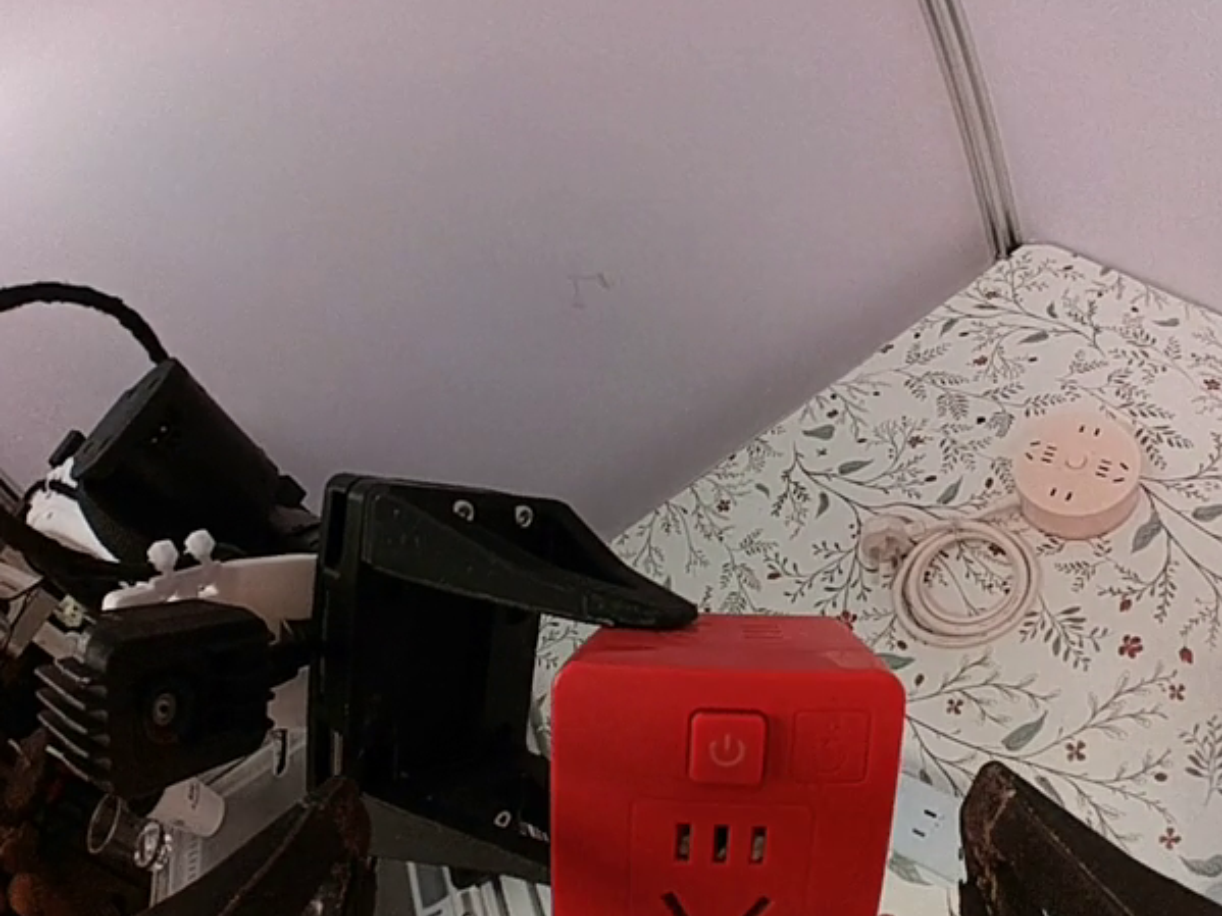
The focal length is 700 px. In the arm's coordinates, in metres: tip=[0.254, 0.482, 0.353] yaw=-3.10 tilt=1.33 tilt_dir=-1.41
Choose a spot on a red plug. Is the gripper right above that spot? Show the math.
Red plug: at (727, 749)
Going straight down, the gripper lands at: (712, 850)
Offset right in the image ~ 0.009 m
Offset up in the image ~ 0.013 m
Image right, in the arm's axes = (cos(yaw), sin(yaw)) = (cos(-3.10), sin(-3.10)) = (-0.999, -0.042)
Image up, in the arm's axes = (-sin(yaw), cos(yaw)) = (0.042, -0.999)
Move = offset right * image right + offset up * image up = 0.009 * (-0.999, -0.042) + 0.013 * (0.042, -0.999) = (-0.008, -0.013) m
Target = tip + move = (0.254, 0.482) + (-0.008, -0.013) = (0.246, 0.469) m
Distance to move = sqrt((-0.008)**2 + (-0.013)**2) = 0.015 m
Lined up (within 0.02 m)? 0.015 < 0.02, so yes
